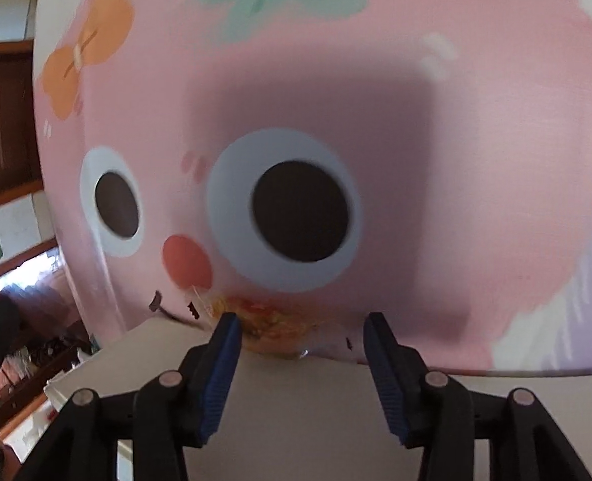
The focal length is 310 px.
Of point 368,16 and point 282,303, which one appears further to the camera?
point 282,303

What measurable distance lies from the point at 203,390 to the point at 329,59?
0.345ft

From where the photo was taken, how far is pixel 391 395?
3.21 inches

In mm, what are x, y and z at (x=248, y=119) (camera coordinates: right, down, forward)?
(-16, -41, 98)

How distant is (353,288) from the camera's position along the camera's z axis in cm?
10.8

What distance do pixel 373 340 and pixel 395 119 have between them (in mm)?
73

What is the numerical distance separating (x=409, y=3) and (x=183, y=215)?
0.376ft

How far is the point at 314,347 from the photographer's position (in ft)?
0.41

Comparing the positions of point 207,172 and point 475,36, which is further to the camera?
point 207,172

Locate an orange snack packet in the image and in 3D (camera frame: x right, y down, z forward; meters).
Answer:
(268, 321), at (-0.012, 0.034, 0.125)

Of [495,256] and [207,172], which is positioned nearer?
[495,256]

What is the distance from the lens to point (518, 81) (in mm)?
63

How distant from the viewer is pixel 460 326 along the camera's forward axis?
0.320 ft

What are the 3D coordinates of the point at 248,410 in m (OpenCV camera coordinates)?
(-0.018, 0.062, 0.100)

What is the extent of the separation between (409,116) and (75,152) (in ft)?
0.55

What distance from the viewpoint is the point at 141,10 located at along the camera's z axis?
0.09 m

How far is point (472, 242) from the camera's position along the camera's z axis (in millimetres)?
87

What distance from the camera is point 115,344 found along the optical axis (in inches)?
5.14
